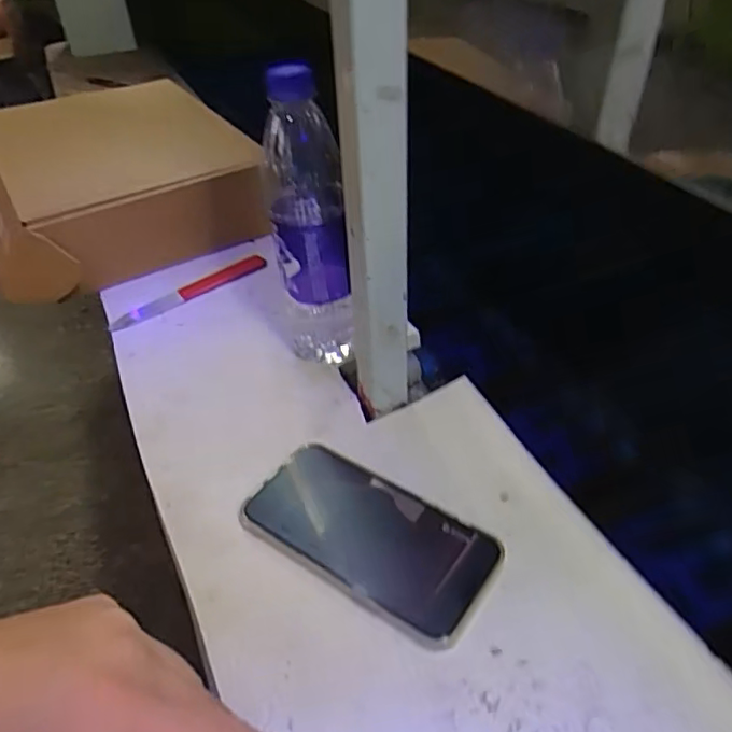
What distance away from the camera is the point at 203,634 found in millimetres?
370

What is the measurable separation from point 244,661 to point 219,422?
0.194m

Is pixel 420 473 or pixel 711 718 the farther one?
pixel 420 473

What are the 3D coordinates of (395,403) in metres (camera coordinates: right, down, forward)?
(0.023, 0.029, 0.488)

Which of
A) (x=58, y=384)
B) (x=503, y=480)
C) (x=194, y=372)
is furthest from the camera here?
(x=58, y=384)

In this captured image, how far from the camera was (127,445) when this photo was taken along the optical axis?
1422mm

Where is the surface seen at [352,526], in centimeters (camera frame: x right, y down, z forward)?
(-0.9, 10.5, 41.1)

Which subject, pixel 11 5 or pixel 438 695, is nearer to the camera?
pixel 438 695

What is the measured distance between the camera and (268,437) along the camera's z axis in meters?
0.473

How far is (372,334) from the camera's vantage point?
451 mm

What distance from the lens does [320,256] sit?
483 millimetres

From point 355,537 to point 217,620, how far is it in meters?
0.096

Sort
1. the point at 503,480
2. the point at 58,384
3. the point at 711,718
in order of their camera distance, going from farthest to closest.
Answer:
the point at 58,384, the point at 503,480, the point at 711,718

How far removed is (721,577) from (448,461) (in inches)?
8.55

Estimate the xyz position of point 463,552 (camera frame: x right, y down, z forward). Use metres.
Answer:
(0.060, 0.116, 0.389)

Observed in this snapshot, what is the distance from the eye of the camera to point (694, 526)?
477mm

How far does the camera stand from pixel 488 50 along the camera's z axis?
0.470m

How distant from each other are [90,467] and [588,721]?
130.4cm

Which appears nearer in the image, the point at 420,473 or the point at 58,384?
the point at 420,473

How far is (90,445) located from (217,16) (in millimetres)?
1054

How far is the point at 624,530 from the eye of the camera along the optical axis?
475 mm

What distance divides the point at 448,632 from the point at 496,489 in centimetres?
11.3

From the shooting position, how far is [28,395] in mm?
1618
